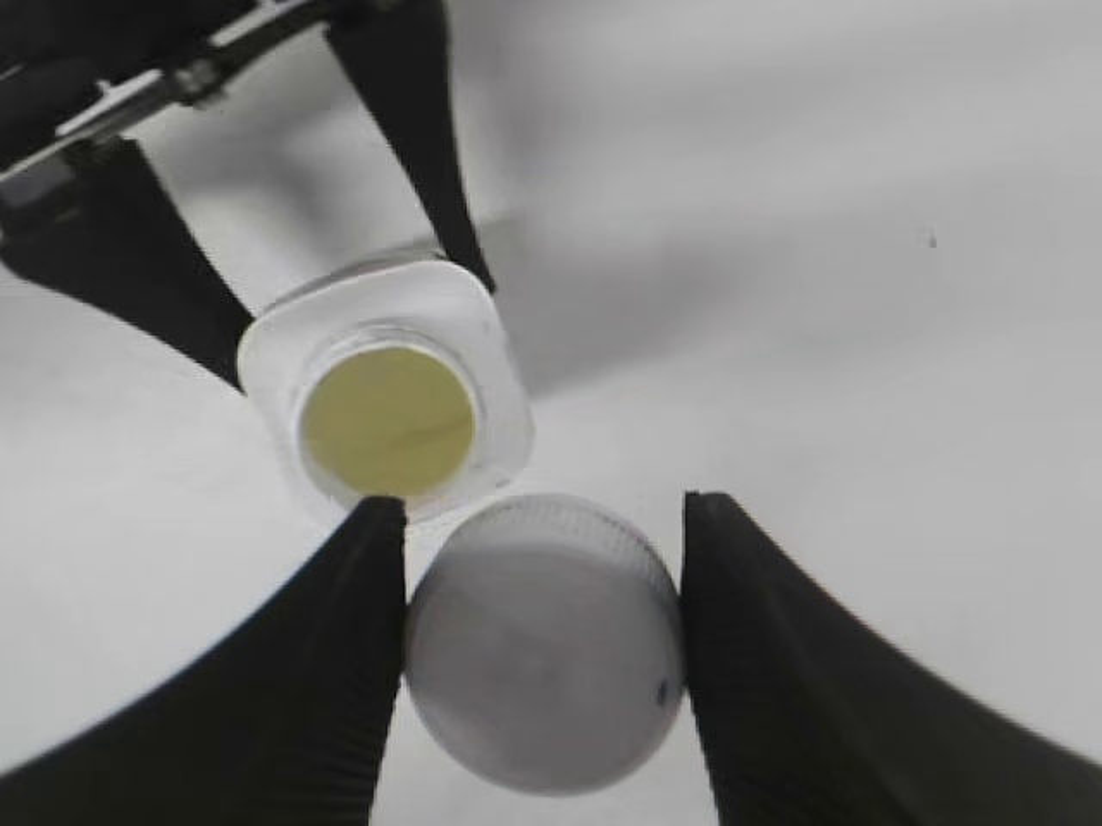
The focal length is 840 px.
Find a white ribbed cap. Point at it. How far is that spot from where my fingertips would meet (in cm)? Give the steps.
Where the fingertips would meet: pixel (546, 558), depth ~ 12.1 cm
White ribbed cap: pixel (541, 641), depth ~ 10.7 cm
Ahead = object depth - fingertip depth = 10.7 - 12.1 = -1.4 cm
Right of the fingertips ~ -0.1 cm
Down from the fingertips ~ 0.7 cm
Distance = sqrt(ahead**2 + right**2 + down**2) = sqrt((-1.4)**2 + (-0.1)**2 + 0.7**2) = 1.6 cm
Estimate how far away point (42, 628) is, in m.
0.281
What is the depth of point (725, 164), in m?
0.269
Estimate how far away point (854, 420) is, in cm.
28.0
